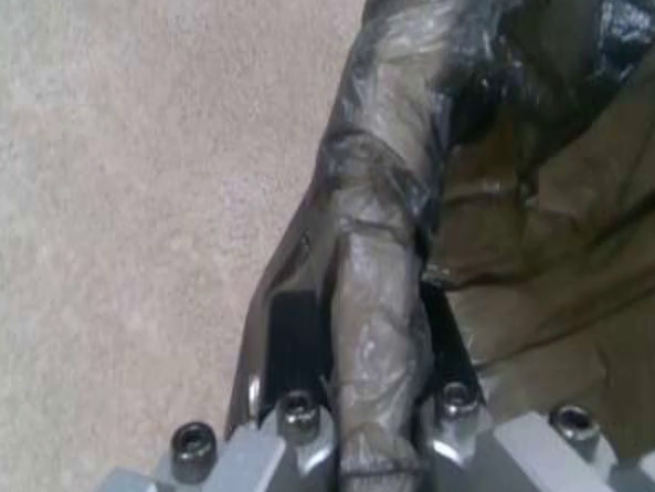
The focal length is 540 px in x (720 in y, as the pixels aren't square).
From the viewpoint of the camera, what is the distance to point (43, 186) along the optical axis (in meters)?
0.347

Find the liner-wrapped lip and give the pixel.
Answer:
(372, 297)

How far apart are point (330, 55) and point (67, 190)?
217 millimetres

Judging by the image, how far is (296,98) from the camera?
0.423m

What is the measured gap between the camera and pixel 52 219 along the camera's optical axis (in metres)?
0.343

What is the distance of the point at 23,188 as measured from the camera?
0.343 metres

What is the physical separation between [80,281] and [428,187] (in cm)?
27.9

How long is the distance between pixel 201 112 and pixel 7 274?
6.08 inches

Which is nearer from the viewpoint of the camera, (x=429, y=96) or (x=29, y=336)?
(x=429, y=96)

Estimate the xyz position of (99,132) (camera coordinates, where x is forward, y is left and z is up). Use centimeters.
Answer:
(36.9, 15.8, 5.9)

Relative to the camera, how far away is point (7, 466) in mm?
296

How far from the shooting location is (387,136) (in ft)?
0.420

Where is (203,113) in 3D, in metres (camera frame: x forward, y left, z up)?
(0.396, 0.091, 0.073)

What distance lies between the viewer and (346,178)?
12.5cm

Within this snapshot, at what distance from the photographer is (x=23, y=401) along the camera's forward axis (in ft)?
1.010

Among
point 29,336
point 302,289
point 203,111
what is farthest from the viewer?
point 203,111

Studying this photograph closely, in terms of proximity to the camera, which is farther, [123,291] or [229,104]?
[229,104]

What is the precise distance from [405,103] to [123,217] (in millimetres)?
274
